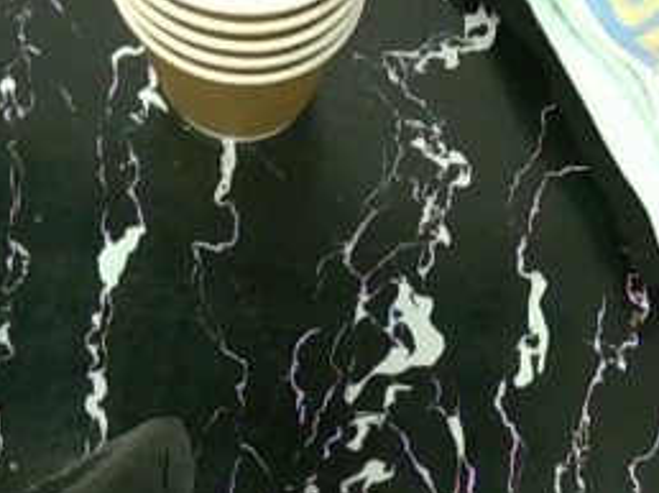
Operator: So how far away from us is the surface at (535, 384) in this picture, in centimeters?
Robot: 42.8 cm
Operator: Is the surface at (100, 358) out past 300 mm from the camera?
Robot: yes
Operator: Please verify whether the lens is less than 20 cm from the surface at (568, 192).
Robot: no
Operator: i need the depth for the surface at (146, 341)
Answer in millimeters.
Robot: 419 mm
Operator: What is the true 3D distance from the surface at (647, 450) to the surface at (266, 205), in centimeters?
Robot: 19.8 cm
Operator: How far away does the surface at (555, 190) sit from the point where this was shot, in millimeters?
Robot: 453 mm
